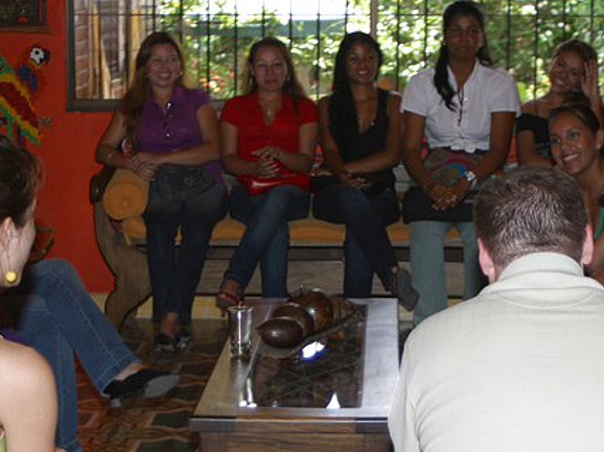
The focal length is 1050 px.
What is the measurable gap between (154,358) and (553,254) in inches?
124

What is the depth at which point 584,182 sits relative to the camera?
4.05 metres

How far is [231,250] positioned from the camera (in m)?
4.90

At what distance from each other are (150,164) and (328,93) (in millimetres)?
1139

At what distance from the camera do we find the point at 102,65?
223 inches

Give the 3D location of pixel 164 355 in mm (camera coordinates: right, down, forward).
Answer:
(-599, 566, 4581)

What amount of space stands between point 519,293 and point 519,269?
6 centimetres

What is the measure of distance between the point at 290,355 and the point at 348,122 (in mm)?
2154

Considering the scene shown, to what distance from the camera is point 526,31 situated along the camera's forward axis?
5.78 meters

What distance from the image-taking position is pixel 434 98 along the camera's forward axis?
4786 mm

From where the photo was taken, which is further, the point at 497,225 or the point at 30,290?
the point at 30,290

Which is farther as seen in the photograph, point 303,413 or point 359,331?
point 359,331

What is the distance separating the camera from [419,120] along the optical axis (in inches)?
188

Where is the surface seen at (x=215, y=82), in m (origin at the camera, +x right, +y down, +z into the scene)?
(-0.48, -0.79, 5.80)

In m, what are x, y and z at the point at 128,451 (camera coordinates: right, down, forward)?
(-0.55, 0.71, 3.31)

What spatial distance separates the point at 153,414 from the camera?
3.71 m

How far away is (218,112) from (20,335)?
9.34ft

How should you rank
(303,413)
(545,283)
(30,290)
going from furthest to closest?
(30,290), (303,413), (545,283)

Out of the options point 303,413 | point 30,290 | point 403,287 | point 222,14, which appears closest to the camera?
point 303,413

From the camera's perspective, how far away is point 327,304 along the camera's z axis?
10.2 feet

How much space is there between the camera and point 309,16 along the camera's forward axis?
18.9 feet

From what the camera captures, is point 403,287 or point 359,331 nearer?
point 359,331

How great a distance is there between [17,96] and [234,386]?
3391 millimetres
